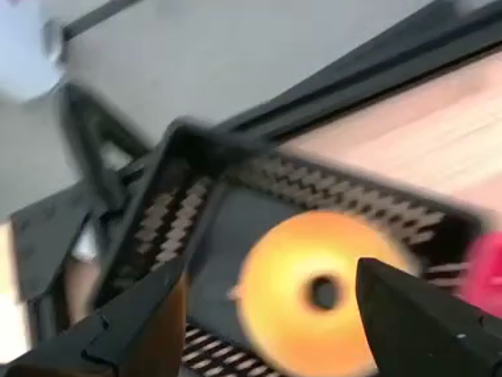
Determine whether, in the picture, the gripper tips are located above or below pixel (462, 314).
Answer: above
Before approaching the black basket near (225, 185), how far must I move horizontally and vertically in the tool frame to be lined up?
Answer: 14 mm left, then 25 mm down
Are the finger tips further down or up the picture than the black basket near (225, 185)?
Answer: down
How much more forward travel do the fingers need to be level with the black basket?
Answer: 150 mm
